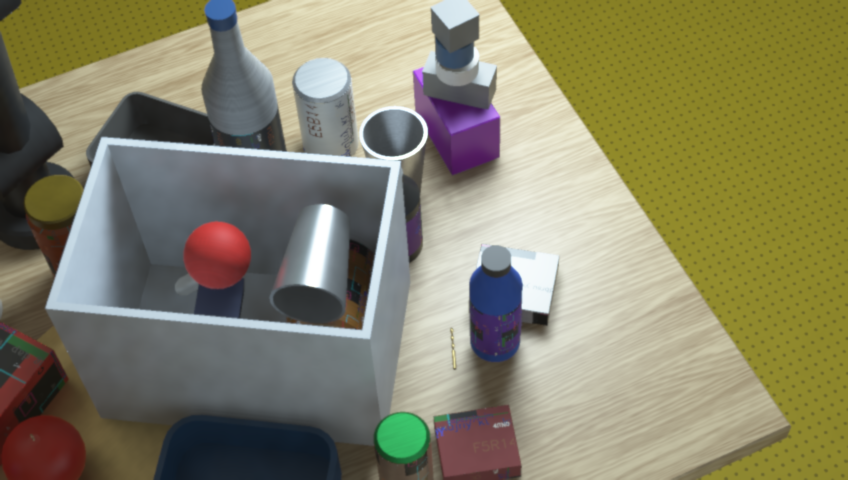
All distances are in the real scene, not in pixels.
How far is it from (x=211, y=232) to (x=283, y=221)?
11.1cm

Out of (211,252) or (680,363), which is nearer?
(211,252)

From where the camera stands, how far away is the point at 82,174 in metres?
1.62

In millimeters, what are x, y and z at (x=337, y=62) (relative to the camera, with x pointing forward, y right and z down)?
(1538, -97, -199)

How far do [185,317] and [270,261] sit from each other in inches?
10.52

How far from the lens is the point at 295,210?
4.631 ft

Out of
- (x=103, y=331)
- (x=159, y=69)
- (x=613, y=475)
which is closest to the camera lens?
(x=103, y=331)

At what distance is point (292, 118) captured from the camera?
1.65 m

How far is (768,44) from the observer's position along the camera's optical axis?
9.569ft

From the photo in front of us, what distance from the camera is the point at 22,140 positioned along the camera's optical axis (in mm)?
1442

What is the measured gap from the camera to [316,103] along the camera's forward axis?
1512 millimetres

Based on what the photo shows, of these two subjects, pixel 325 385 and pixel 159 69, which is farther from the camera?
pixel 159 69

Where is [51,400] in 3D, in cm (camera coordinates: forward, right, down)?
(144.5, -39.2, 16.9)

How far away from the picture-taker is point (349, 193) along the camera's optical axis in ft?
4.51

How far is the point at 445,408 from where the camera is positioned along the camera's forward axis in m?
1.43

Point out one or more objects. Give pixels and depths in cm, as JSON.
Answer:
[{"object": "cup", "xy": [314, 267], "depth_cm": 129.2}]

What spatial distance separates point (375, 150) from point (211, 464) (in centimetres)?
39.7

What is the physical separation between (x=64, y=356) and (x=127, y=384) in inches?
5.93
